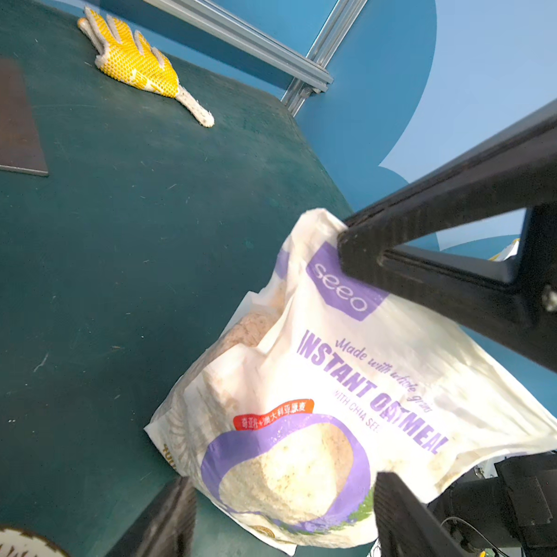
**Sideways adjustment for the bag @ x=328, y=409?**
1.8 cm to the right

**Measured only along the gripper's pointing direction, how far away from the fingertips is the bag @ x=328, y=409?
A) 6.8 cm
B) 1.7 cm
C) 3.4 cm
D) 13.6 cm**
C)

